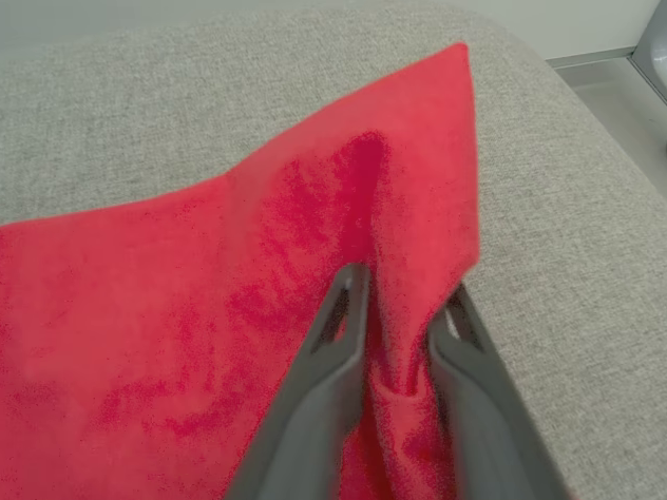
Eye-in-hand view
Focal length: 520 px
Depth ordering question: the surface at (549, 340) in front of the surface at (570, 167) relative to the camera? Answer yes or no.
yes
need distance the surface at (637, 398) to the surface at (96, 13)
Looks like 54.6 cm.
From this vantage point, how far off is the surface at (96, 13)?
I'd say 50.5 cm.
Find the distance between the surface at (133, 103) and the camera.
Roughly 23.0 cm.
